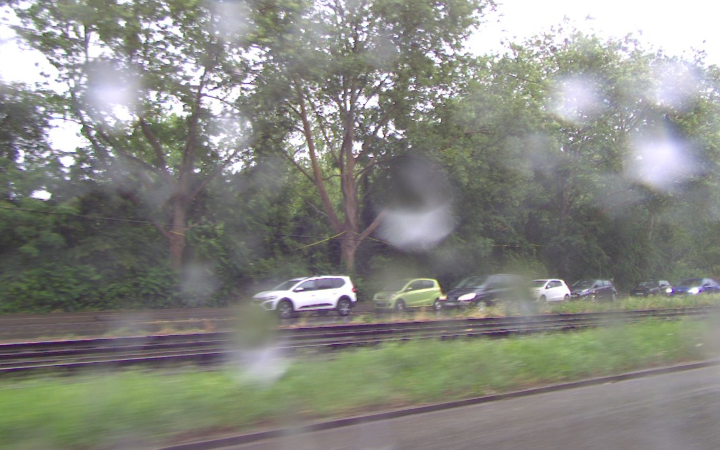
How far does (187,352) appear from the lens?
8.33 m

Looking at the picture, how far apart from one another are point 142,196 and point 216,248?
13.8 ft

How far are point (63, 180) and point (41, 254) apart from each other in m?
3.30

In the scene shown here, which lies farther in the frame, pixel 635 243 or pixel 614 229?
pixel 635 243

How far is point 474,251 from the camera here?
1336 inches

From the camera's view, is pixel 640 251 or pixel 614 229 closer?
pixel 614 229

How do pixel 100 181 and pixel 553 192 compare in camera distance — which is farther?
pixel 553 192

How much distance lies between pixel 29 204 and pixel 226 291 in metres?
9.05

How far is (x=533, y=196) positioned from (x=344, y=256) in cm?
1694

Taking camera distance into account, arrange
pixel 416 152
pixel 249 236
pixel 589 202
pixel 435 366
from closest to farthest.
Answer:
pixel 435 366 < pixel 249 236 < pixel 416 152 < pixel 589 202

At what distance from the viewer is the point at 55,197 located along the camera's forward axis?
77.0 ft

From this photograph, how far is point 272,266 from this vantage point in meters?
26.8

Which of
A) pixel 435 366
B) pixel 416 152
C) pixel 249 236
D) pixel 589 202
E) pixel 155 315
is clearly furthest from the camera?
pixel 589 202

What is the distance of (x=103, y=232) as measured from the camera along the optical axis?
2288 centimetres

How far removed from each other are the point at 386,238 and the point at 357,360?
29.0m

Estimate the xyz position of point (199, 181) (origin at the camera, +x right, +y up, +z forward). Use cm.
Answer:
(-904, 237, 3015)

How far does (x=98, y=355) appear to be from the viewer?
8.08 meters

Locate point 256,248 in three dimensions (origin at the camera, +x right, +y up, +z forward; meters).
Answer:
(-5.38, -1.19, 27.72)

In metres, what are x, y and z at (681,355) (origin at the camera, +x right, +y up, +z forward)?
(5.20, -2.06, 9.14)

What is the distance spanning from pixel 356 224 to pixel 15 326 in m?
22.2

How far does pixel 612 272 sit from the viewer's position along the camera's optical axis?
1957 inches

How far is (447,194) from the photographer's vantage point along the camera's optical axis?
132 ft

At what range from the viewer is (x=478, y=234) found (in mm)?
34379
